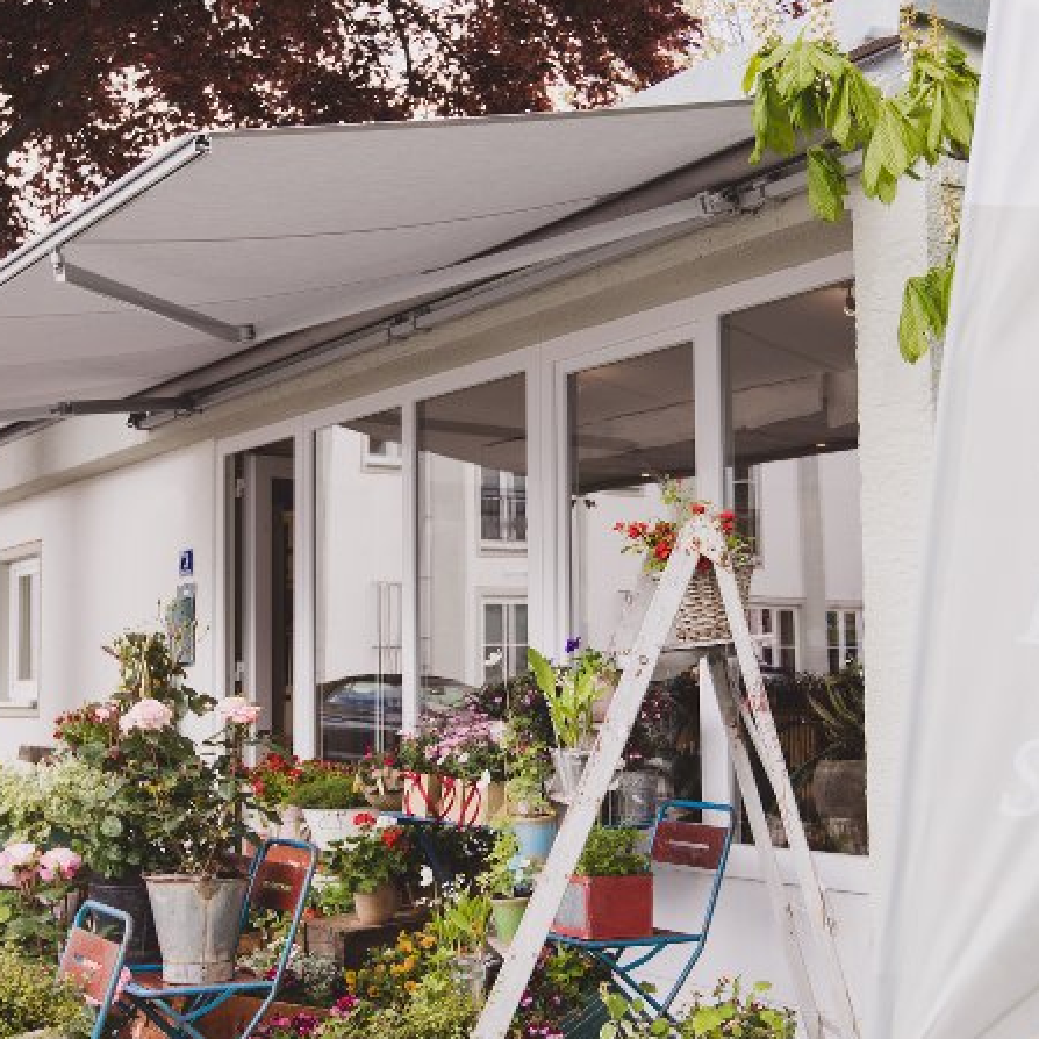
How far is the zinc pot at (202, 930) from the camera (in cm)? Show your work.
Edge pixels: (196, 876), (196, 986)
Real size ≈ 30.9 cm
Size in pixels = 986 - 876 = 110 px
Focal length ≈ 1710 px
Depth = focal length × real size / size in pixels = 1710 × 30.9 / 110 = 480.4 cm
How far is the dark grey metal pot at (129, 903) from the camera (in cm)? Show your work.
Edge pixels: (112, 877), (135, 964)
Real size ≈ 27.5 cm
Size in pixels = √((135 - 112)² + (964 - 877)²) = 90 px
Depth = focal length × real size / size in pixels = 1710 × 27.5 / 90 = 522.5 cm
